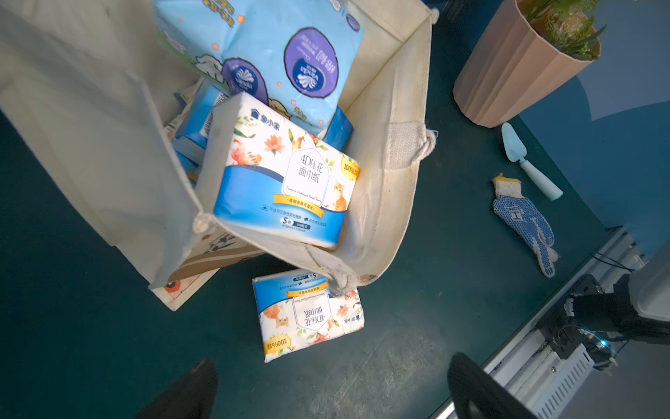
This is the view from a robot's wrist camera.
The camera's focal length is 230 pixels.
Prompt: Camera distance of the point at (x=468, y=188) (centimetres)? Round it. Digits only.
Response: 49

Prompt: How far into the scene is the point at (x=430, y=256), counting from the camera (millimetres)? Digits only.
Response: 423

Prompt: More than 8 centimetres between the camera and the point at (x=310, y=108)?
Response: yep

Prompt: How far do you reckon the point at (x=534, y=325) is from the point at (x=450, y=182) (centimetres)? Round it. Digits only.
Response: 29

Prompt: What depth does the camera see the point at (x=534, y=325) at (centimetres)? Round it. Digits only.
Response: 43

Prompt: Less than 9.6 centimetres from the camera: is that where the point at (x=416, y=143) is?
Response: nope

